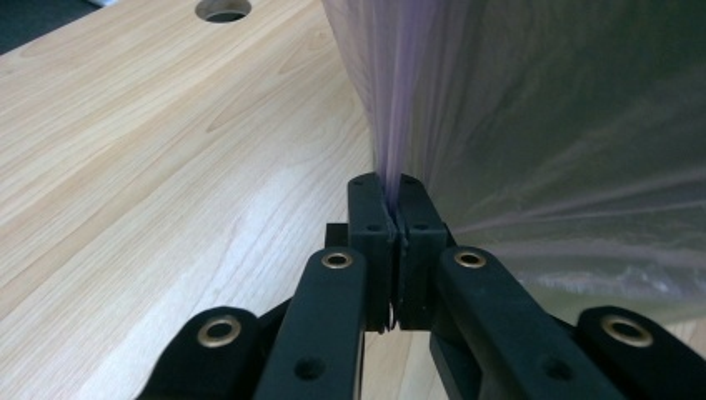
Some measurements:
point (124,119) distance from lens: 0.24 m
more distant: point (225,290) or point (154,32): Point (154,32)
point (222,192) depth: 0.21 m
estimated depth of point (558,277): 0.18 m
